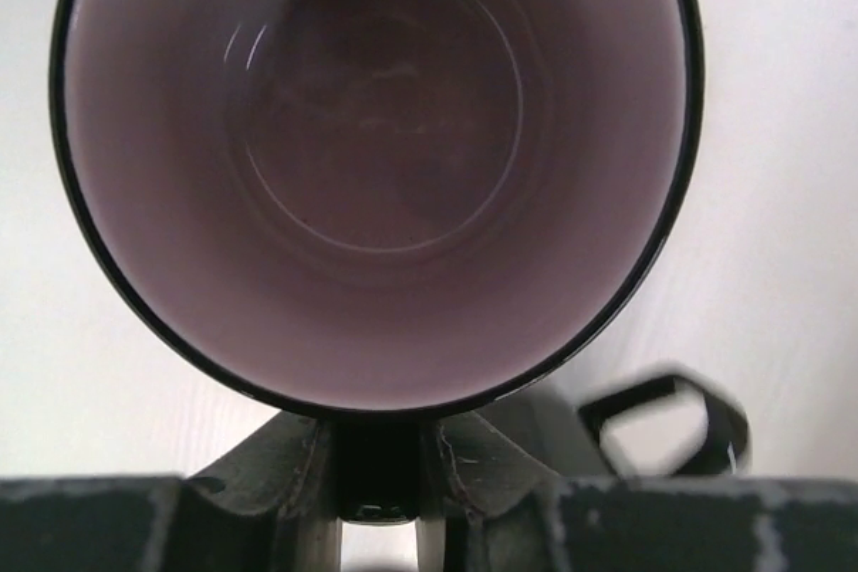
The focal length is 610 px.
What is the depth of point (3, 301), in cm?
28.2
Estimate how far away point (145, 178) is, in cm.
9.7
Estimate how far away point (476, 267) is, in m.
0.12
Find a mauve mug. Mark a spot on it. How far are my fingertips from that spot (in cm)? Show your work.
Where the fingertips would meet: pixel (380, 367), depth: about 14.9 cm
Mauve mug: pixel (377, 132), depth: about 13.9 cm
Forward = object depth - fingertip depth = 13.9 - 14.9 = -1.0 cm
Right of the fingertips: about -0.1 cm
Down from the fingertips: about -5.5 cm
Total distance = sqrt(forward^2 + right^2 + down^2) = sqrt((-1.0)^2 + (-0.1)^2 + (-5.5)^2) = 5.6 cm
